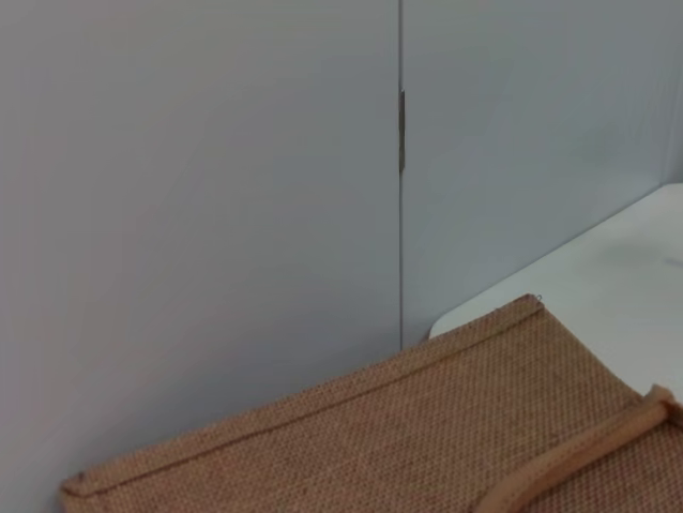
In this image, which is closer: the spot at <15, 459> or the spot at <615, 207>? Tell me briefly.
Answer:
Closer: the spot at <15, 459>
